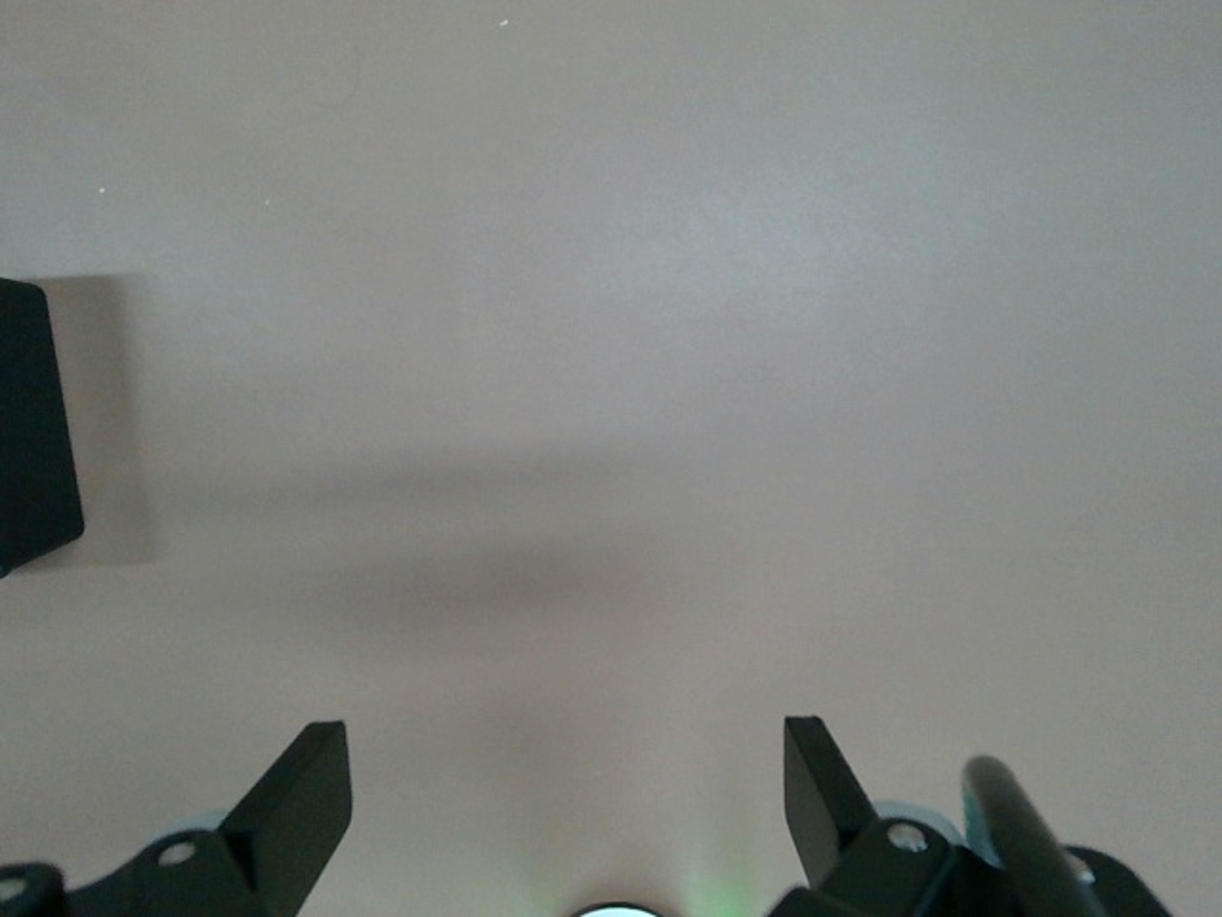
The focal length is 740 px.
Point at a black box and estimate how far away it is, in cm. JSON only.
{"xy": [41, 497], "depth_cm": 60.3}
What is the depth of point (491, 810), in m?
0.699
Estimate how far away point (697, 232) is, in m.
0.606
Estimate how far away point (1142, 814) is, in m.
0.678
